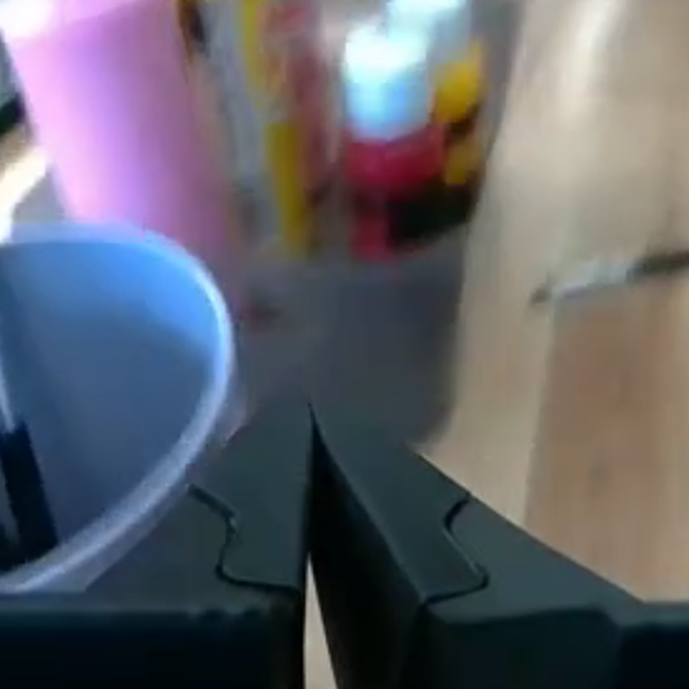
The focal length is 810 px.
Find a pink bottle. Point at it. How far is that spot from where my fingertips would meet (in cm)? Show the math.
Where the fingertips would meet: pixel (305, 442), depth ≈ 11.0 cm
Pink bottle: pixel (88, 28), depth ≈ 20.8 cm
Forward = object depth - fingertip depth = 20.8 - 11.0 = 9.8 cm
Right of the fingertips ≈ -4.6 cm
Down from the fingertips ≈ -8.9 cm
Straight-line distance = √(forward² + right² + down²) = √(9.8² + (-4.6)² + (-8.9)²) = 14.0 cm
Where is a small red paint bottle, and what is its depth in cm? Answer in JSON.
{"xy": [394, 146], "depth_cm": 24.4}
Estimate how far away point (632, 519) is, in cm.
22.0
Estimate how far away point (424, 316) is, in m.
0.218
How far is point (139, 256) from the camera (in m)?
0.137
